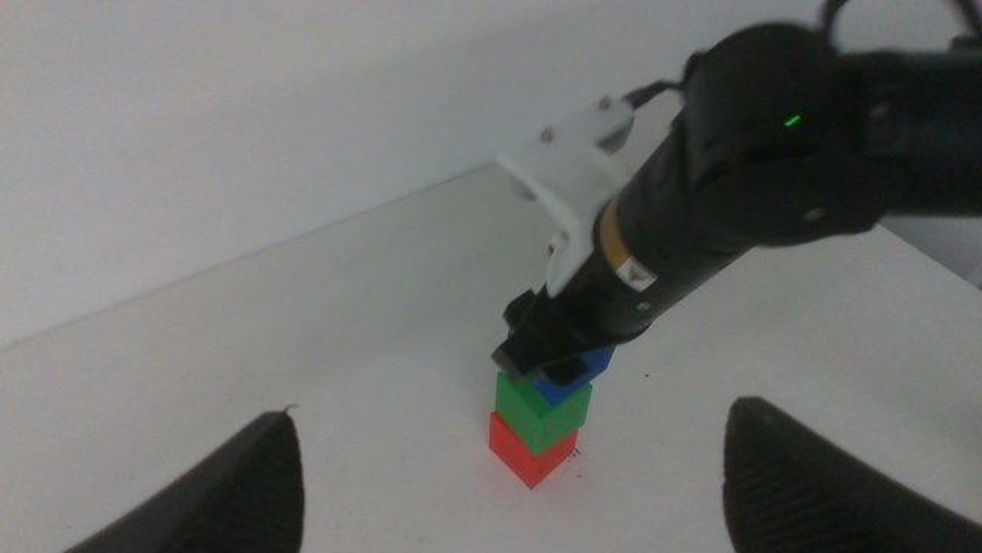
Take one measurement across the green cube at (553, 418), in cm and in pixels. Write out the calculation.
Physical size ≈ 6.6 cm
Endpoints: (498, 412), (583, 422)
Apparent size = √((583 - 498)² + (422 - 412)²) = 86 px
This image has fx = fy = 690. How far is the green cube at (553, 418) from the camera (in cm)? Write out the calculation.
Distance = focal length × physical size / apparent size = 690 × 6.6 / 86 = 53.0 cm
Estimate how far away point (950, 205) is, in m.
0.216
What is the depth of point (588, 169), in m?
0.344
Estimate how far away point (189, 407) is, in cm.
60.1
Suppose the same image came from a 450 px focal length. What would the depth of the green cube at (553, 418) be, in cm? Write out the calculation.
Distance = focal length × physical size / apparent size = 450 × 6.6 / 86 = 34.5 cm
